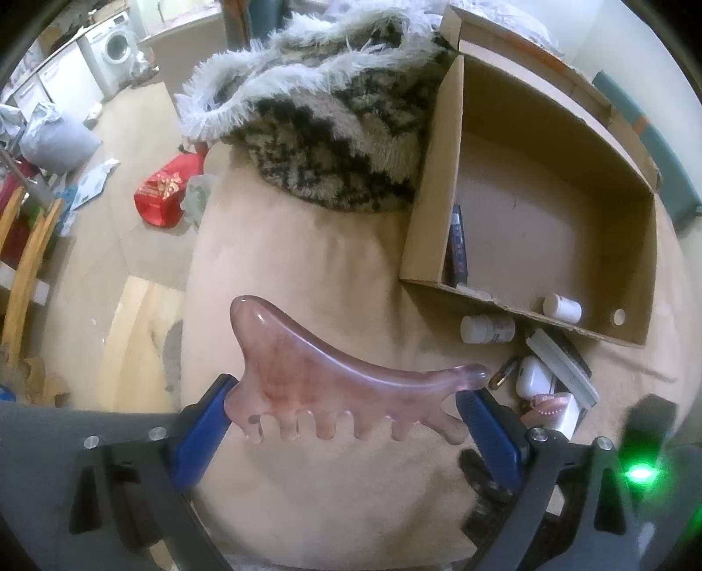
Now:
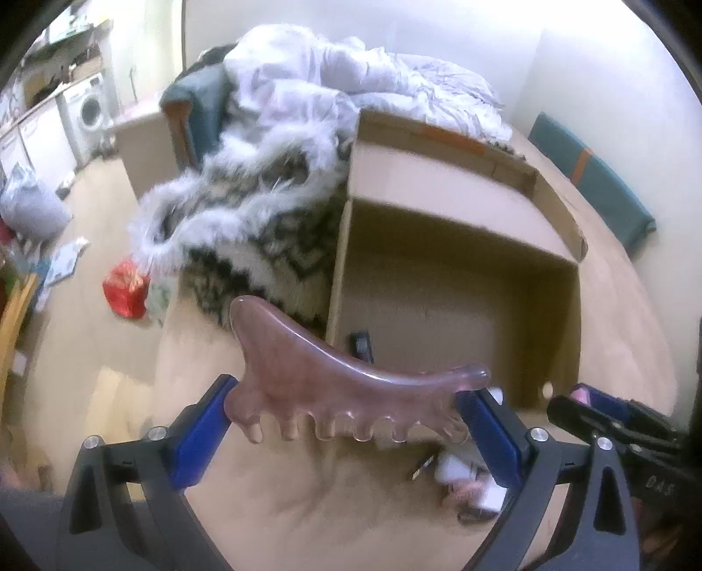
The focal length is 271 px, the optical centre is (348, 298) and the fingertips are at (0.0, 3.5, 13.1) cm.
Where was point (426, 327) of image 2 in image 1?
[513, 216]
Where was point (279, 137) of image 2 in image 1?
[368, 6]
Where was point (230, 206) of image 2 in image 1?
[307, 66]
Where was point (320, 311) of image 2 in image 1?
[410, 174]
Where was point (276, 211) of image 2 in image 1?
[366, 67]
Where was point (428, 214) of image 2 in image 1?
[534, 92]
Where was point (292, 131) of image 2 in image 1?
[383, 3]
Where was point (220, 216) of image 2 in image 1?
[297, 70]
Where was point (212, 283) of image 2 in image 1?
[280, 141]
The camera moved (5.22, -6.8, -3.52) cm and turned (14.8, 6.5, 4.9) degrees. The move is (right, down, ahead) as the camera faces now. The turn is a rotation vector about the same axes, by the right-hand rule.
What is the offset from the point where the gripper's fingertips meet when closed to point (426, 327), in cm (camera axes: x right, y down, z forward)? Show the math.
Same point in image 1: (513, 216)
Lens distortion: too large to triangulate
Depth ≈ 30.8 cm
Right of the camera ≈ 9.1 cm
Down from the camera ≈ 3.3 cm
From the fingertips = (right, down, depth) - fingertips = (9.1, 3.3, 30.8) - (0.0, 3.5, 13.1) = (9.1, -0.2, 17.7) cm
Between the fingers? no
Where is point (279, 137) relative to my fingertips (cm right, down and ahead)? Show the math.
Same point in image 1: (368, 6)
Lens distortion: too large to triangulate
Depth ≈ 24.9 cm
Right of the camera ≈ -7.5 cm
Down from the camera ≈ -17.4 cm
From the fingertips = (right, down, depth) - fingertips = (-7.5, -17.4, 24.9) - (0.0, 3.5, 13.1) = (-7.5, -20.9, 11.8) cm
Between the fingers? no
